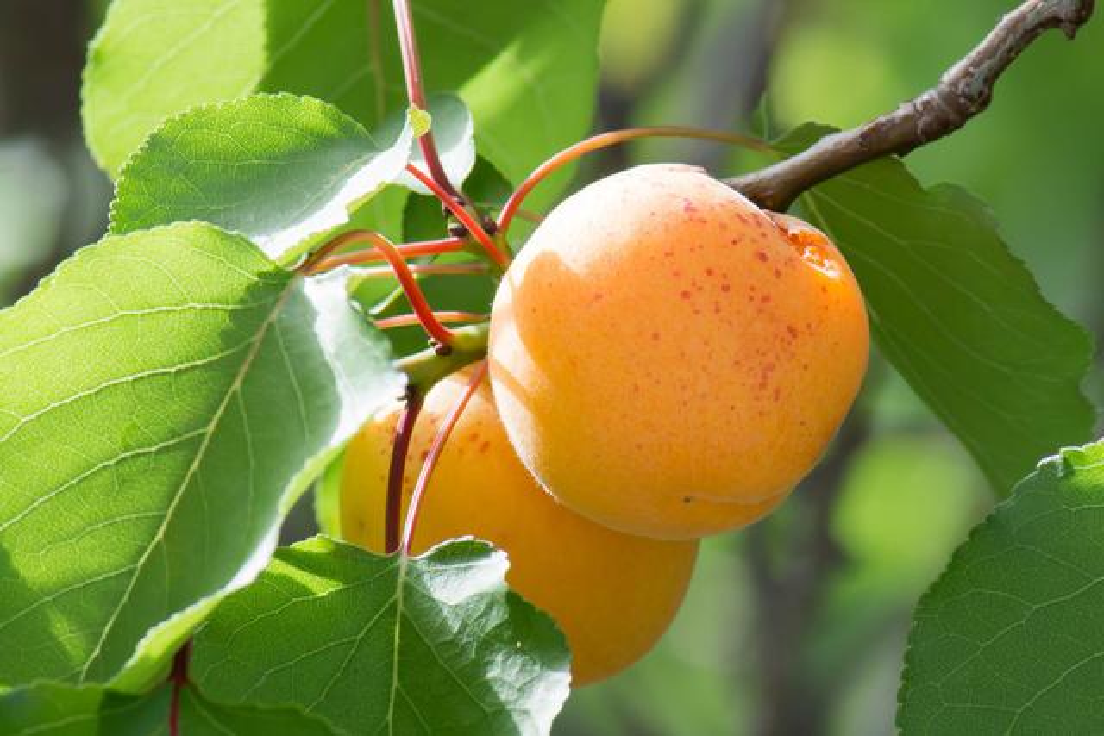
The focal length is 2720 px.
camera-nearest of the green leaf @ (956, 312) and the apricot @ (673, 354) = apricot
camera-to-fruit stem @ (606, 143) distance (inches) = 14
